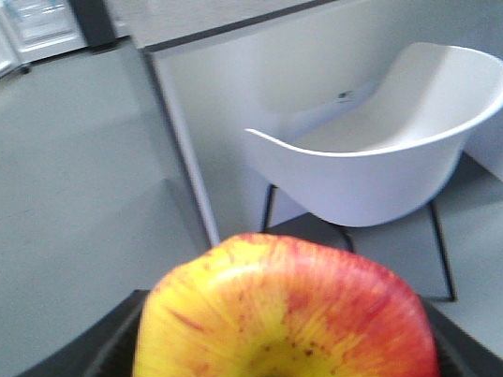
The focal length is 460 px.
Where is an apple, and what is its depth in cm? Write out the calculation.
Location: (286, 345)
Endpoints: (138, 341), (434, 341)
Size in the image = 434 - 138 = 296 px
Real size ≈ 6.1 cm
Depth = focal length × real size / size in the image = 460 × 6.1 / 296 = 9.5 cm
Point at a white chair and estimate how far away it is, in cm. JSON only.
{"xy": [384, 159], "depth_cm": 82.2}
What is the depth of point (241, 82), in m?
1.048
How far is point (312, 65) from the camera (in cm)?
124.1
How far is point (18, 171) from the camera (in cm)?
204.5
